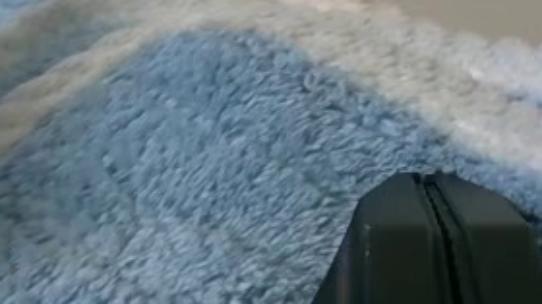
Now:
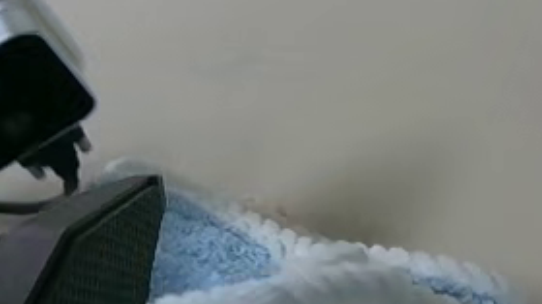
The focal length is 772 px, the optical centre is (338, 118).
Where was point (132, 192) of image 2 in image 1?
on the gripper
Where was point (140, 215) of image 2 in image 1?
on the gripper
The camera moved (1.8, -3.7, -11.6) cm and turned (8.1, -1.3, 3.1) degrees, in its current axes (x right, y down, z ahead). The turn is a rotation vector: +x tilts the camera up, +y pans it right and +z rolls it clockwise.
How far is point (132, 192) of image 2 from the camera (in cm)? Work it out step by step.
Match in image 1: it moves with the camera, so can't triangulate
Depth ~ 9.4 cm
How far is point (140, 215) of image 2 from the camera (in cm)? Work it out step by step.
Match in image 1: it moves with the camera, so can't triangulate
Depth ~ 9.4 cm
